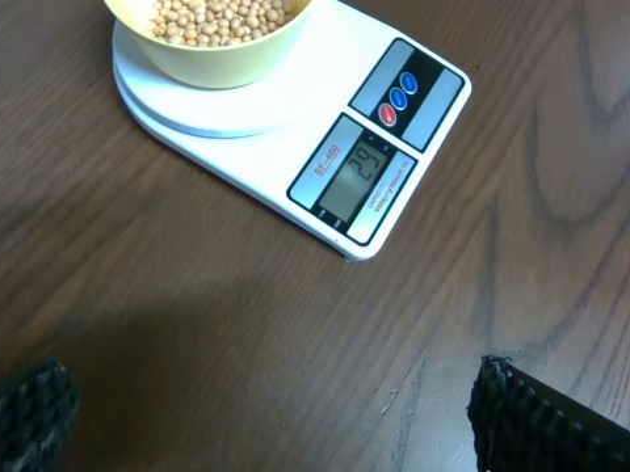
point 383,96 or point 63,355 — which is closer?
point 63,355

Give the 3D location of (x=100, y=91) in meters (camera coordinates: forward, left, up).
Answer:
(0.278, 0.146, 0.099)

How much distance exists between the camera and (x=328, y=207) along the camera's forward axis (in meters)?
0.244

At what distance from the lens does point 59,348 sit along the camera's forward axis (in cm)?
21.9

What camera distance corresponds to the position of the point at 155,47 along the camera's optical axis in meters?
0.202

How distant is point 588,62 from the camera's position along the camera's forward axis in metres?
0.326

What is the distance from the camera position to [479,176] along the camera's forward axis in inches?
11.12

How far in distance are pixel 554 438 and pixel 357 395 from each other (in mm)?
160

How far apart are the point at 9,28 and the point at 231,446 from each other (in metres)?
0.324

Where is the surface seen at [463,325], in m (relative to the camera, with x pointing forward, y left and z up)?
(0.247, -0.083, -0.051)

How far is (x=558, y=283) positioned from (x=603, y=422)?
0.696 ft

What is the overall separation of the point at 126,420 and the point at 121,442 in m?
0.011

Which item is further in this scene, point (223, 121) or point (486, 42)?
point (486, 42)

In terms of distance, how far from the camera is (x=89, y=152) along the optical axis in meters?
0.261

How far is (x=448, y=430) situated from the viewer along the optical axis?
0.226 meters

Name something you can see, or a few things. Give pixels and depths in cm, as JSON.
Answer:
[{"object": "bowl", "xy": [210, 59], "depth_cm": 20.5}, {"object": "scale", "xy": [288, 146], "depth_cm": 25.1}]

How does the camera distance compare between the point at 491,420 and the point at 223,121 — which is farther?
the point at 223,121

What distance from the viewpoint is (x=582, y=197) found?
0.935 feet
